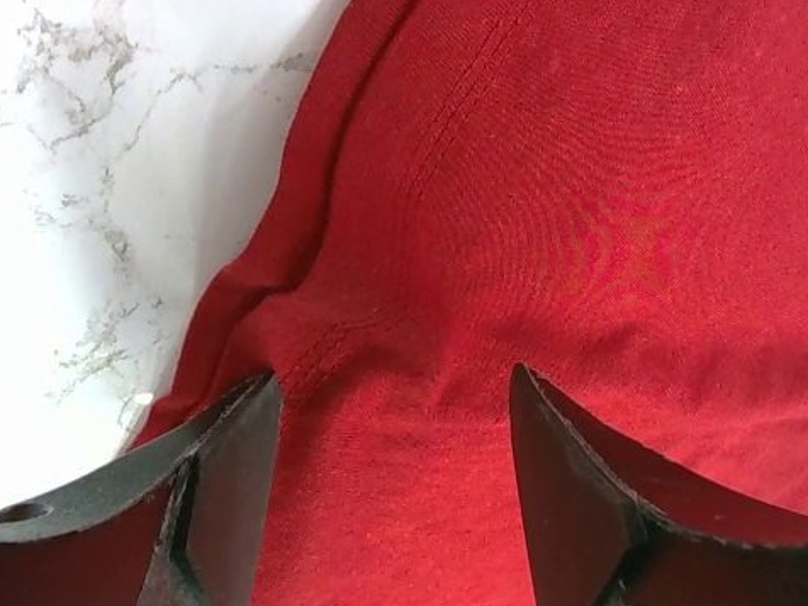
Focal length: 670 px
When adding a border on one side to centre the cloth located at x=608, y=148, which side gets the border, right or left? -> Right.
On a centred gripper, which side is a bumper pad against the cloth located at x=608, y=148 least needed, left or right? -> Left.
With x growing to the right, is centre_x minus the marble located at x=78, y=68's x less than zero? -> No.
